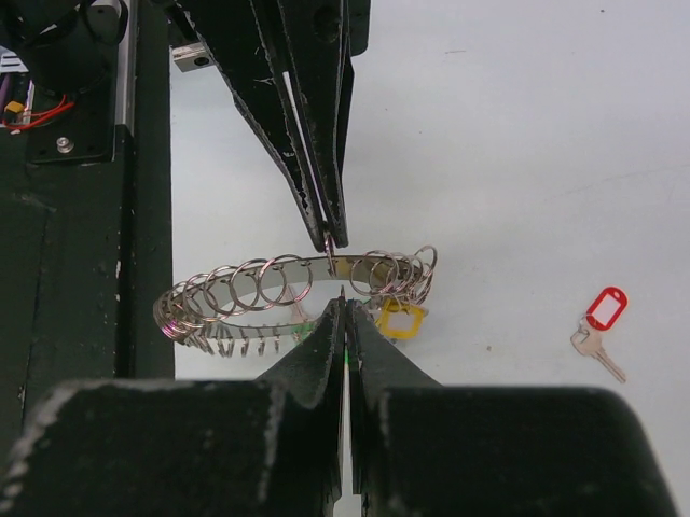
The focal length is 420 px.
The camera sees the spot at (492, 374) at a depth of 34 cm.
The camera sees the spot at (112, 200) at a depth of 36 cm.
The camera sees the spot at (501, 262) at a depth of 38 cm.
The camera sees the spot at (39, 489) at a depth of 3 cm.
